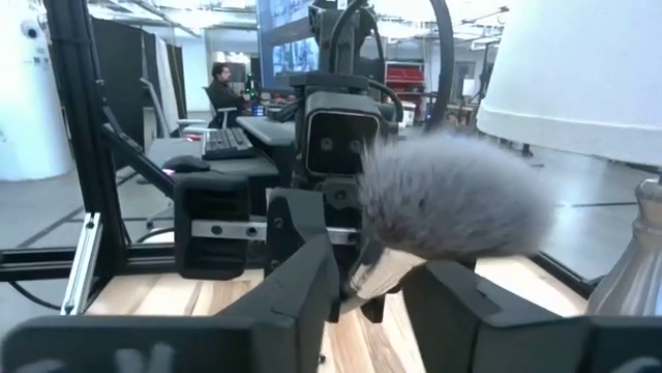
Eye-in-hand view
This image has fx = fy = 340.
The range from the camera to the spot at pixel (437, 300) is 76 mm.
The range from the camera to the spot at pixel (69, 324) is 35 mm.
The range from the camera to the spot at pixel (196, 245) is 197 mm.
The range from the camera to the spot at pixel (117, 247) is 516 mm.
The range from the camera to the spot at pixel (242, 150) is 1017 mm.
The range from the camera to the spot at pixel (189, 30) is 4439 mm.
